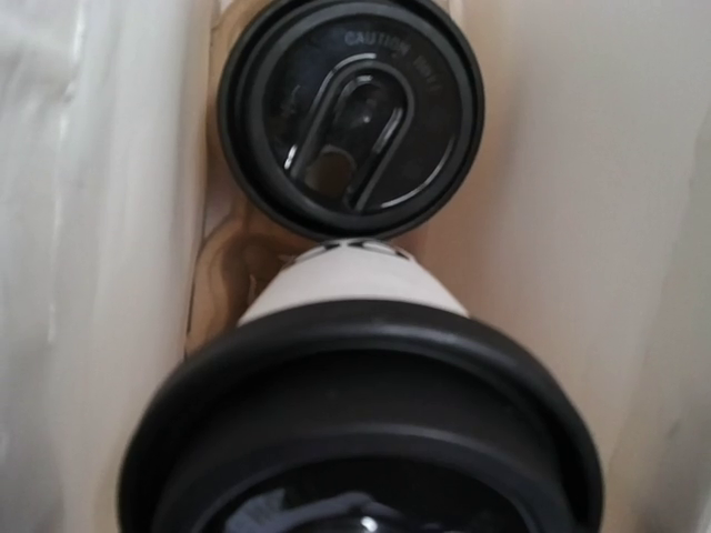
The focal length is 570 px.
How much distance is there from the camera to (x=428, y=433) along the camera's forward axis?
2.73 inches

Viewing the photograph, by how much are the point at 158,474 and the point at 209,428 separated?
1.7 cm

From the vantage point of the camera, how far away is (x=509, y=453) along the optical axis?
0.237ft

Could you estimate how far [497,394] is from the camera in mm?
83

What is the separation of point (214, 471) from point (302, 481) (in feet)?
0.04

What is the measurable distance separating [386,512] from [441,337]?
0.03 m

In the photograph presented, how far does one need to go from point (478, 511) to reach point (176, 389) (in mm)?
47

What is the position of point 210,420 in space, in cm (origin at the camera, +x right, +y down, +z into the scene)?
(-2.0, 2.2, 7.9)

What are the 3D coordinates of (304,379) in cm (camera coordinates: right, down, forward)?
(-0.6, 1.5, 7.7)

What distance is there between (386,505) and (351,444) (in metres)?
0.01

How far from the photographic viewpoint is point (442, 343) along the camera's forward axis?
80 mm

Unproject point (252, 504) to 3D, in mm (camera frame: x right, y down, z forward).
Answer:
(-14, 33, 75)

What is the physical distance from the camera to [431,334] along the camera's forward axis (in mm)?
79

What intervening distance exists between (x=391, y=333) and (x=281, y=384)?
17 millimetres

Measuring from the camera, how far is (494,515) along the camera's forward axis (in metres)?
0.08

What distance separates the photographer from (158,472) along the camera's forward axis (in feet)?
0.28

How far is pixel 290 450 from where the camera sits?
70 mm

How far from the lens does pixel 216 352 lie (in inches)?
3.21
